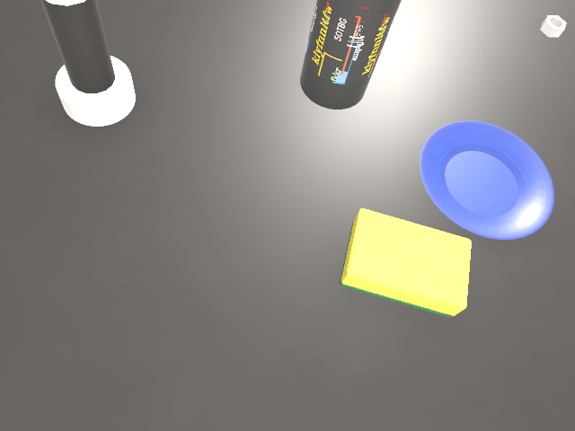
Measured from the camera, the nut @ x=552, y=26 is 642 millimetres away.
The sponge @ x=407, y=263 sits 437 millimetres from the camera.
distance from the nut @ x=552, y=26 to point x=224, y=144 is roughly 466 millimetres
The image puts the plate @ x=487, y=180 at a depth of 524 millimetres.
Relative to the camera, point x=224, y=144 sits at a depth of 506 millimetres.
